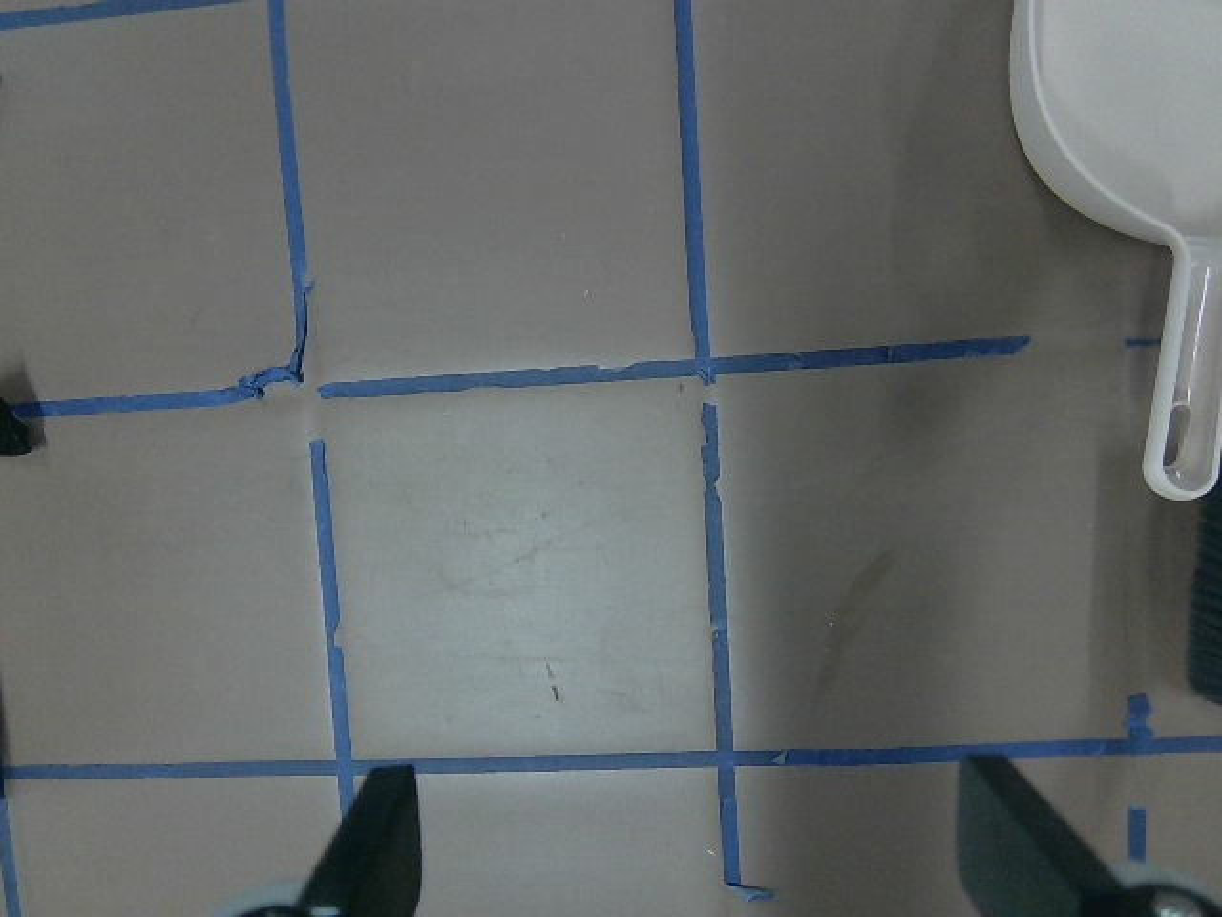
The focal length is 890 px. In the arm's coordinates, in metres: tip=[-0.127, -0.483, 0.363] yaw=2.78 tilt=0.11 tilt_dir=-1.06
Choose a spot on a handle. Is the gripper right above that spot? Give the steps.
Handle: pixel (1186, 411)
Where the gripper would land: (693, 529)
Offset right in the picture ≈ 0.240 m
Offset up in the picture ≈ 0.065 m
Picture right, in the arm's axes = (cos(yaw), sin(yaw)) = (cos(2.78), sin(2.78)) = (-0.935, 0.354)
Picture up, in the arm's axes = (-sin(yaw), cos(yaw)) = (-0.354, -0.935)
Move = offset right × picture right + offset up × picture up = 0.240 × (-0.935, 0.354) + 0.065 × (-0.354, -0.935) = (-0.247, 0.024) m
New position = tip + move = (-0.127, -0.483) + (-0.247, 0.024) = (-0.374, -0.459) m
Distance to move = √((-0.247)² + 0.024²) = 0.248 m
Lined up (within 0.02 m)? 0.248 ≥ 0.02, so no
